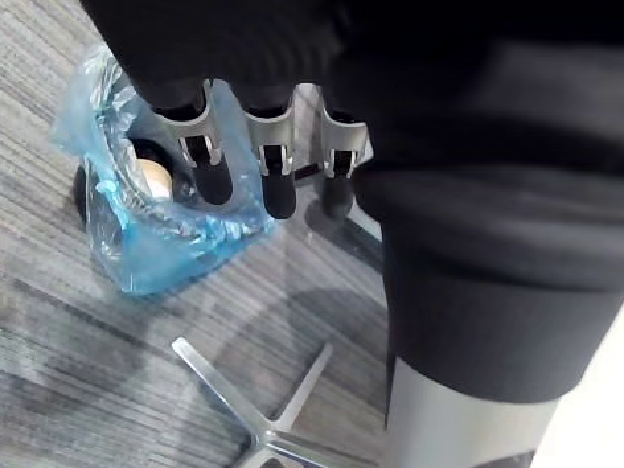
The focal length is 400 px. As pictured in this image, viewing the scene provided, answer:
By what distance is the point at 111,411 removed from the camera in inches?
23.86

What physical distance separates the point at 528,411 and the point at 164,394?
2.262ft

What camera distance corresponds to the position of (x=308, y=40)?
0.219ft

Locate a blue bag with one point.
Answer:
(139, 235)

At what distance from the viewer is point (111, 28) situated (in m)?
0.079

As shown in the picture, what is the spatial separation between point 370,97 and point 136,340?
0.668 metres

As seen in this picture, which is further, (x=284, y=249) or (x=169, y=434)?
(x=284, y=249)

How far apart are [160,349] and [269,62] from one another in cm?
66.4

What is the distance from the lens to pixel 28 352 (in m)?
0.565

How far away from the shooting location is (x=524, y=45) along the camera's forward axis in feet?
0.151

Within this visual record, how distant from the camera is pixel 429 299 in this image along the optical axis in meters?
0.058

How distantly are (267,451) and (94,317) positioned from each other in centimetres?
34.6

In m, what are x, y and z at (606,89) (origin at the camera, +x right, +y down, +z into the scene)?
(0.033, -0.016, 0.044)

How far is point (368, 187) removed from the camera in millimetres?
65

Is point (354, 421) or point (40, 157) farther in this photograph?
point (354, 421)

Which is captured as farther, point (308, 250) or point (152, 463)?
point (308, 250)

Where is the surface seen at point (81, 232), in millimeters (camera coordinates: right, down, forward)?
(-328, 0, 619)

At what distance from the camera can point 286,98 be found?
0.415 feet
